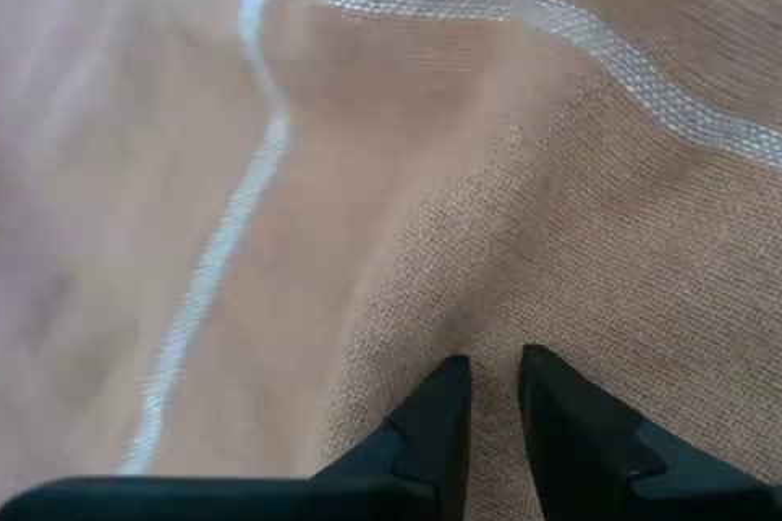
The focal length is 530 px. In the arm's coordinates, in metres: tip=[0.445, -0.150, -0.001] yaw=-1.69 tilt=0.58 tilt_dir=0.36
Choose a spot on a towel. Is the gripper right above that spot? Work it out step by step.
Towel: pixel (491, 326)
Spot straight below the gripper: (498, 382)
Error right in the image ≈ 0.001 m
Error up in the image ≈ 0.011 m
Image right, in the arm's axes = (cos(yaw), sin(yaw)) = (cos(-1.69), sin(-1.69)) = (-0.119, -0.993)
Image up, in the arm's axes = (-sin(yaw), cos(yaw)) = (0.993, -0.119)
Move = error right · image right + error up · image up = 0.001 · (-0.119, -0.993) + 0.011 · (0.993, -0.119) = (0.011, -0.002) m
Target = tip + move = (0.445, -0.150) + (0.011, -0.002) = (0.456, -0.152) m
Length of the move = √(0.011² + (-0.002)²) = 0.011 m
Lined up (within 0.02 m)? 0.011 < 0.02, so yes
